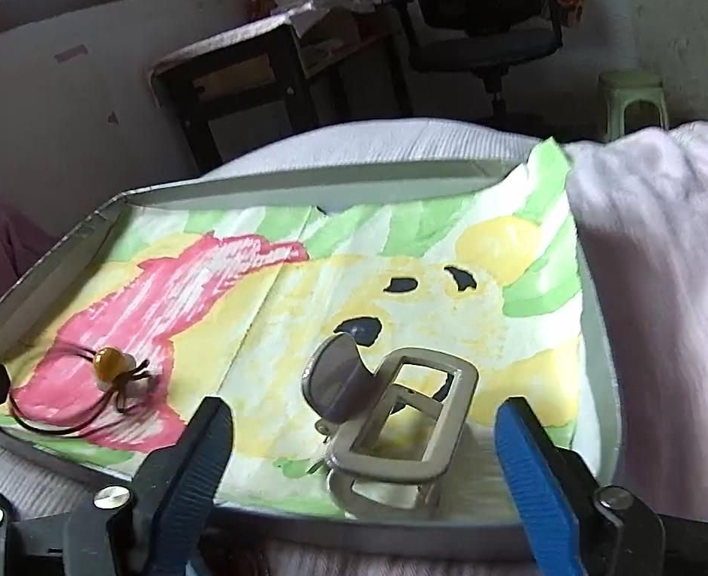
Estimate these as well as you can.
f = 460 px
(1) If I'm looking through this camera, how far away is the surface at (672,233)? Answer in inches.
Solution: 10.1 in
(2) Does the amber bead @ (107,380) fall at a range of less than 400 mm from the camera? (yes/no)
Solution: Yes
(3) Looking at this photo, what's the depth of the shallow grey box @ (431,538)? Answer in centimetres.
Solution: 11.3 cm
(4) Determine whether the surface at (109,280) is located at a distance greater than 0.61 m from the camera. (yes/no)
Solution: No
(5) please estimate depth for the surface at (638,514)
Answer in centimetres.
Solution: 6.5 cm
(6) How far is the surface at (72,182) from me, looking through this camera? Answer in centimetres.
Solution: 79.3 cm
